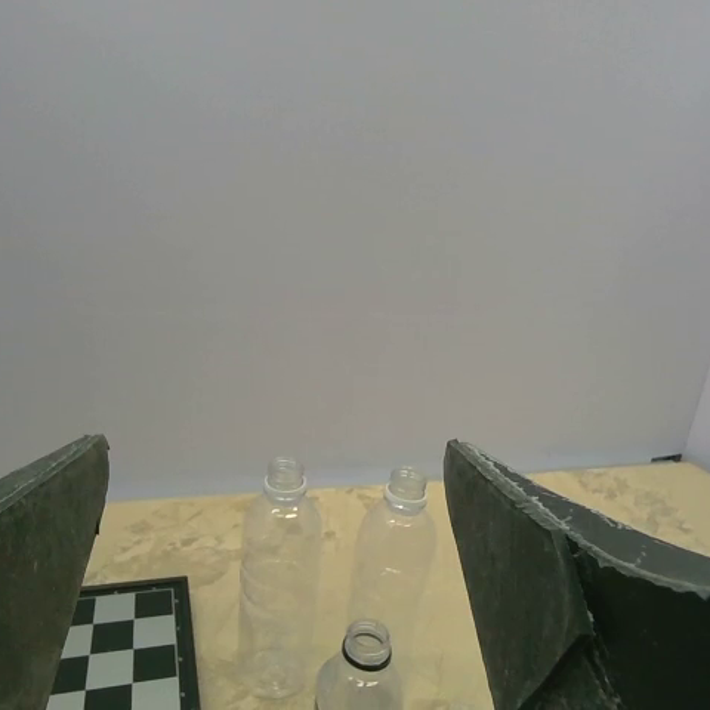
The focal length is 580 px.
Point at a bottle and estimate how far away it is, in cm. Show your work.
Pixel: (283, 533)
Edges: (240, 575), (316, 580)
Size in the image = sqrt((316 - 240)**2 + (580 - 575)**2) = 76 px
Actual size ~ 6.1 cm
Distance from the camera = focal length * actual size / size in the image = 580 * 6.1 / 76 = 46.6 cm
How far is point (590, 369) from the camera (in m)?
0.893
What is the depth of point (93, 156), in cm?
63.9
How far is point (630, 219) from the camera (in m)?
0.824
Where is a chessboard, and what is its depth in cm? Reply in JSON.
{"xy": [127, 657], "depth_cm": 48.0}
